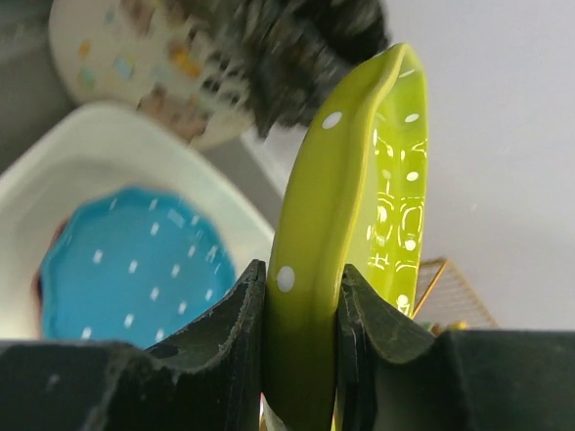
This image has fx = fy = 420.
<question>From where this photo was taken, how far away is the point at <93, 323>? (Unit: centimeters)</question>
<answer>34.9 cm</answer>
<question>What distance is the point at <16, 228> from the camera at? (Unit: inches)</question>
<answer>13.8 in</answer>
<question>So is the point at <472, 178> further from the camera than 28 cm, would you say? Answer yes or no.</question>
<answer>yes</answer>
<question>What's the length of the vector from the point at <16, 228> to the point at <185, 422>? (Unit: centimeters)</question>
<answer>36.5 cm</answer>
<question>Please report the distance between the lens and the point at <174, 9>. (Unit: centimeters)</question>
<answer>29.5 cm</answer>
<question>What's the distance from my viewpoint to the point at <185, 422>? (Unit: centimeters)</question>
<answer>4.9 cm</answer>
